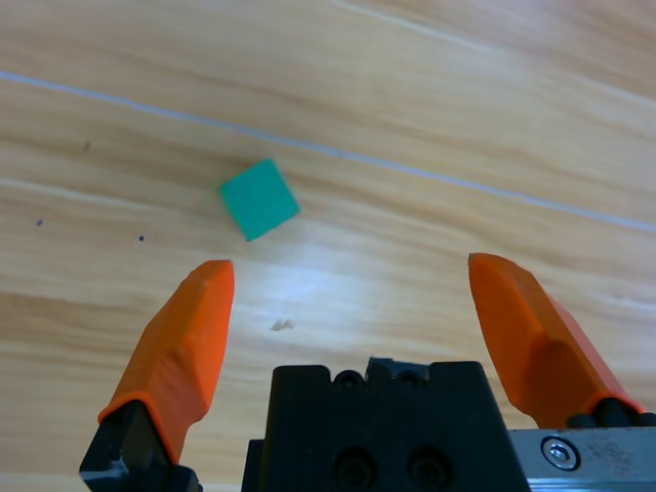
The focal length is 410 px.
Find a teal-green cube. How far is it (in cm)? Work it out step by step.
Pixel: (258, 197)
Edge pixels: (243, 172), (275, 227)
Span in pixels = sqrt((275 - 243)**2 + (227 - 172)**2) = 64 px
Physical span ~ 4.0 cm
Depth = focal length * physical span / span in pixels = 410 * 4.0 / 64 = 25.6 cm
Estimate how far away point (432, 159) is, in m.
0.31
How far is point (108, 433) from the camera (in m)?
0.07
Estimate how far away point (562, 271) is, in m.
0.35
